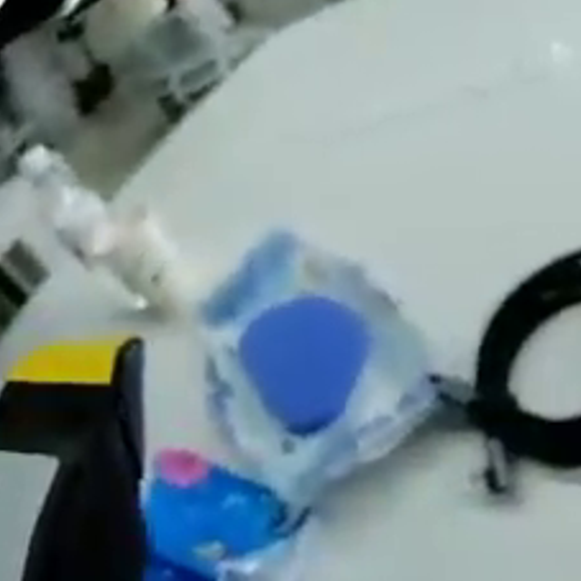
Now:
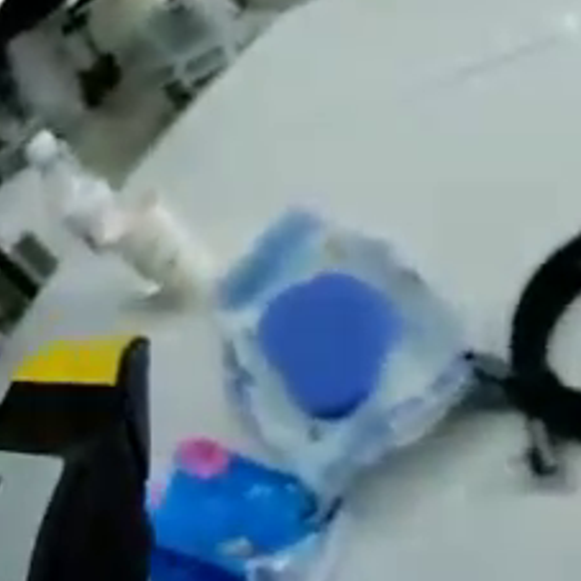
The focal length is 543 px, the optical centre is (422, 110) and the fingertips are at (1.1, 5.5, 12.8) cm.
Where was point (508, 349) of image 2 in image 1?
[473, 373]
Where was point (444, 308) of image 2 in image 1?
[414, 332]
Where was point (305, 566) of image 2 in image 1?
[274, 571]
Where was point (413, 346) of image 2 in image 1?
[384, 367]
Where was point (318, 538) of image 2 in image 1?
[287, 545]
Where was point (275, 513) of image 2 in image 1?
[247, 520]
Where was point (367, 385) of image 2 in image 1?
[340, 402]
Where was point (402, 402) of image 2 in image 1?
[372, 420]
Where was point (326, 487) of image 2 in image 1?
[296, 498]
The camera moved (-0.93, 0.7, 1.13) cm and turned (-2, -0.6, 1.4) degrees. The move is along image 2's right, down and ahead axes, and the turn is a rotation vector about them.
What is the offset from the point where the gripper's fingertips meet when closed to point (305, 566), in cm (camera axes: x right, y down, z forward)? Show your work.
In image 1: (274, 571)
Lens distortion: too large to triangulate
Depth ≈ 15.5 cm
Right of the camera ≈ -4.7 cm
Down from the camera ≈ 18.2 cm
From the fingertips = (right, down, depth) − fingertips = (-4.7, 18.2, 15.5) − (1.1, 5.5, 12.8) = (-5.8, 12.7, 2.7) cm
If I closed now, would that point be between the fingertips? no
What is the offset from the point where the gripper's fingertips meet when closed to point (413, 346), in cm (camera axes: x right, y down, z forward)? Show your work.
In image 1: (384, 367)
Lens distortion: too large to triangulate
Depth ≈ 24.7 cm
Right of the camera ≈ -0.5 cm
Down from the camera ≈ 11.5 cm
From the fingertips = (right, down, depth) − fingertips = (-0.5, 11.5, 24.7) − (1.1, 5.5, 12.8) = (-1.6, 6.0, 11.9) cm
If I closed now, would that point be between the fingertips? no
